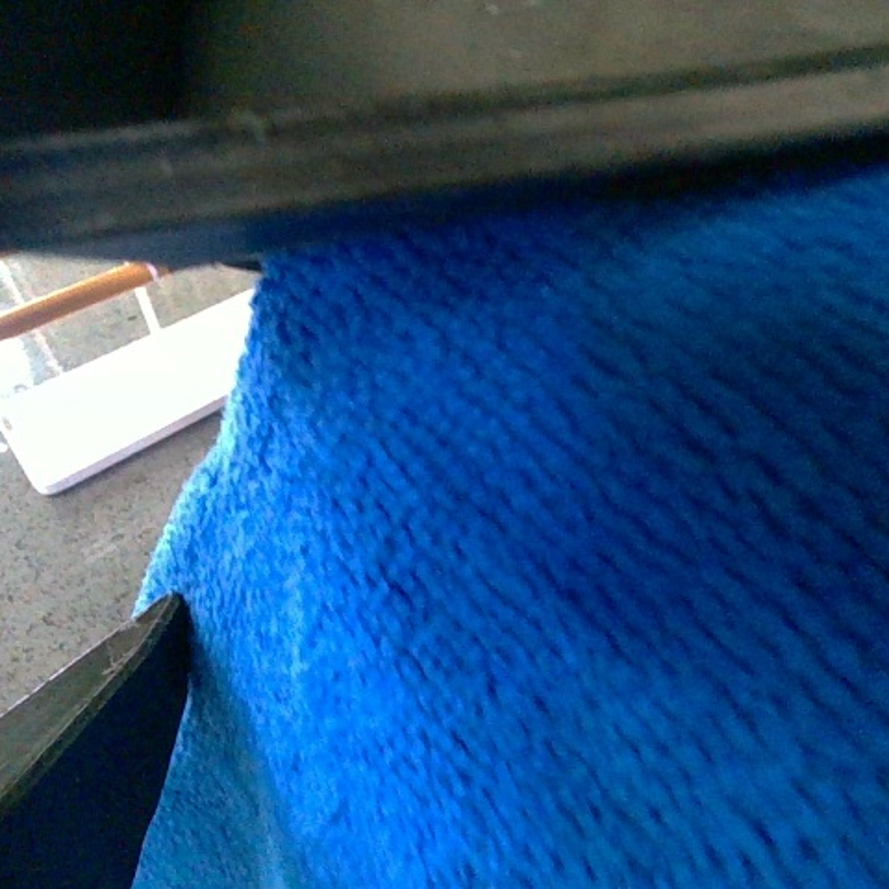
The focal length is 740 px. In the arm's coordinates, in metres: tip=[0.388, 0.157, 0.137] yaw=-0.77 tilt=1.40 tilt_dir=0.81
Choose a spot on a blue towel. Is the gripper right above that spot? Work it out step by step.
Blue towel: pixel (591, 541)
Going straight down, the gripper lands at: (482, 618)
Gap right in the image ~ 0.009 m
Gap up in the image ~ -0.022 m, after correcting for the viewing angle (in raw pixels, the point is above the landing spot)
Image right, in the arm's axes = (cos(yaw), sin(yaw)) = (cos(-0.77), sin(-0.77)) = (0.718, -0.696)
Image up, in the arm's axes = (-sin(yaw), cos(yaw)) = (0.696, 0.718)
Move = gap right * image right + gap up * image up = 0.009 * (0.718, -0.696) + (-0.022) * (0.696, 0.718) = (-0.009, -0.022) m
Target = tip + move = (0.388, 0.157) + (-0.009, -0.022) = (0.379, 0.135) m
Distance to move = sqrt((-0.009)**2 + (-0.022)**2) = 0.024 m
Lined up (within 0.02 m)? 0.024 >= 0.02, so no
